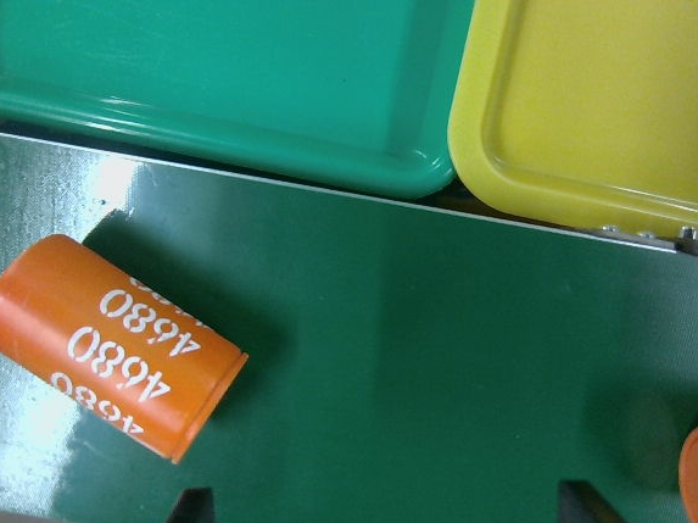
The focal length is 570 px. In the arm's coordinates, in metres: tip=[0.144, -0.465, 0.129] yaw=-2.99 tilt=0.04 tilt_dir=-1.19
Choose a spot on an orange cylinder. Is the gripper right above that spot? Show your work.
Orange cylinder: pixel (82, 323)
Spot straight below the gripper: (372, 427)
Gap right in the picture ≈ -0.095 m
Gap up in the picture ≈ 0.047 m
Picture right, in the arm's axes = (cos(yaw), sin(yaw)) = (cos(-2.99), sin(-2.99)) = (-0.989, -0.151)
Picture up, in the arm's axes = (-sin(yaw), cos(yaw)) = (0.151, -0.989)
Move = gap right * picture right + gap up * picture up = -0.095 * (-0.989, -0.151) + 0.047 * (0.151, -0.989) = (0.101, -0.032) m
New position = tip + move = (0.144, -0.465) + (0.101, -0.032) = (0.245, -0.497) m
Length of the move = sqrt(0.101^2 + (-0.032)^2) = 0.106 m
Lined up (within 0.02 m)? 0.106 >= 0.02, so no
